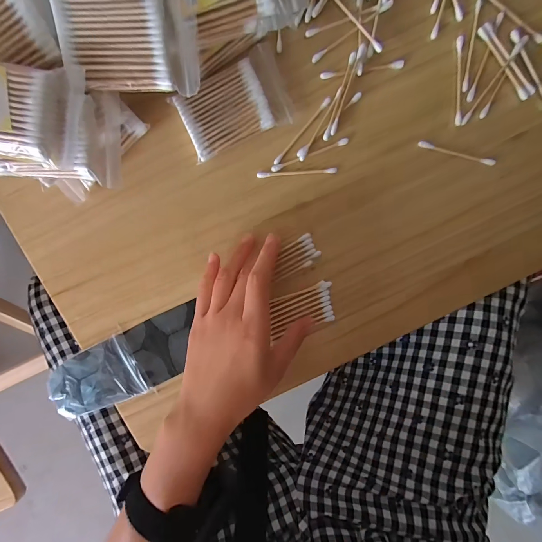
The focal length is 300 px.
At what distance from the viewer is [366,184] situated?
296mm

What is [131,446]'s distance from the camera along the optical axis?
0.29m

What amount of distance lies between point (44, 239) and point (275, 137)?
0.23 metres

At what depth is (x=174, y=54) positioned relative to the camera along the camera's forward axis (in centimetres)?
22.3

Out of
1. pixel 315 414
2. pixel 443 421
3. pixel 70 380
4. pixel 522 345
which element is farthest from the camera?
pixel 522 345

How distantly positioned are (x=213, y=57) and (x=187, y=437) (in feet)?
1.00

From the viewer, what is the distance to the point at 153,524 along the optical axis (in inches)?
7.57

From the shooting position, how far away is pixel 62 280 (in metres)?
0.28

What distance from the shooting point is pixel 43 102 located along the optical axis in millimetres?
196

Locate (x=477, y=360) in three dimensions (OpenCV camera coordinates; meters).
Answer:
(0.204, 0.091, 0.302)

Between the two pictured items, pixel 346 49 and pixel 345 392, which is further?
pixel 345 392

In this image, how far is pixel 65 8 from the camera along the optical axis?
0.669 ft

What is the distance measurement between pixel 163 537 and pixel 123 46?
340 millimetres

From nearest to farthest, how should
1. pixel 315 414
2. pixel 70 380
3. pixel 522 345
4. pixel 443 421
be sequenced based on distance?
1. pixel 70 380
2. pixel 443 421
3. pixel 315 414
4. pixel 522 345

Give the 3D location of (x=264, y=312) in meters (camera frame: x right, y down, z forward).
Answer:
(-0.006, 0.033, 0.228)

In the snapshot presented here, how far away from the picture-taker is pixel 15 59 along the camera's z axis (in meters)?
0.21

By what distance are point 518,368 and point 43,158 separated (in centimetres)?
82.3

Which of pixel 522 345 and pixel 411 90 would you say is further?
pixel 522 345

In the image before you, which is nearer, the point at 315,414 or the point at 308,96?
the point at 308,96

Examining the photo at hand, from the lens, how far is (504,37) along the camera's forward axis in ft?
0.96

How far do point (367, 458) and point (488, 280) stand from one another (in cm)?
22.4

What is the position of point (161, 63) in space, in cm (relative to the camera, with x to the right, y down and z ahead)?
(-7.4, -13.8, 21.4)
